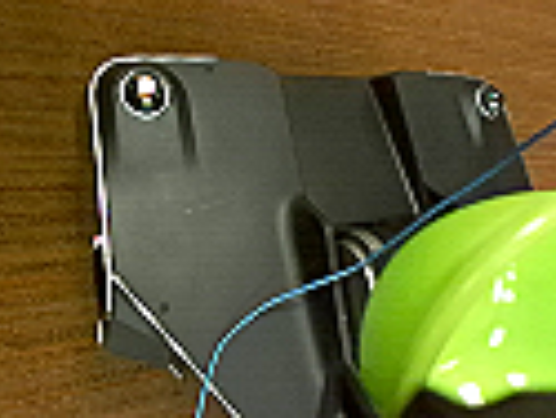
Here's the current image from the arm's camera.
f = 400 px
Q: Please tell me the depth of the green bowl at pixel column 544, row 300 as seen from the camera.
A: I'd estimate 0.141 m.
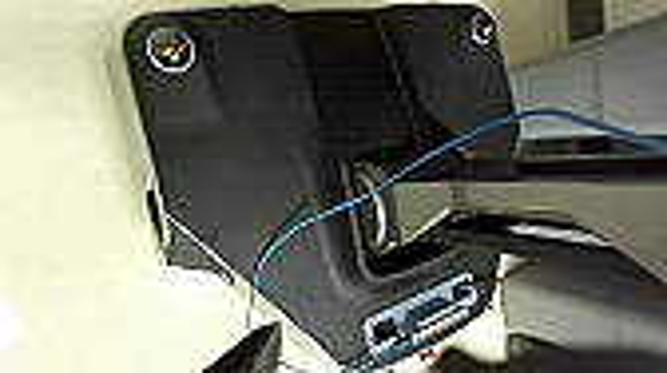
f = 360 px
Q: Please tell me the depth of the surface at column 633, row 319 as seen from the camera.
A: I'd estimate 0.841 m.
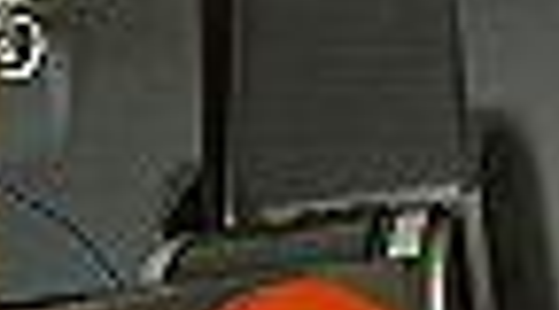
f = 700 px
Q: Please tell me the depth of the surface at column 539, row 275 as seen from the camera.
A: I'd estimate 0.368 m.
